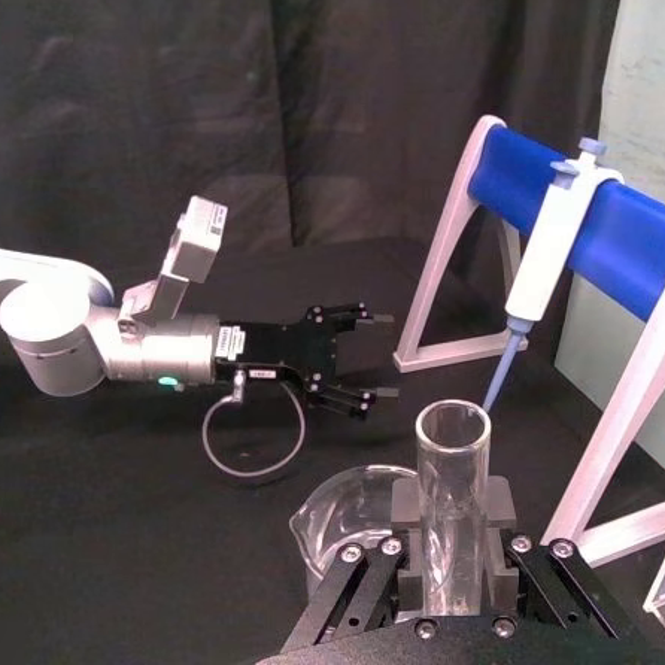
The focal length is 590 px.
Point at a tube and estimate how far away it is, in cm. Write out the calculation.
Pixel: (452, 425)
Endpoints: (419, 507), (485, 507)
Size in the image = 485 - 419 = 66 px
Physical size ≈ 1.5 cm
Depth = focal length · physical size / size in the image = 590 · 1.5 / 66 = 13.4 cm
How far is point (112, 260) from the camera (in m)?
0.82
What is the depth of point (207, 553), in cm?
44.0
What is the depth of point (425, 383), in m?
0.64
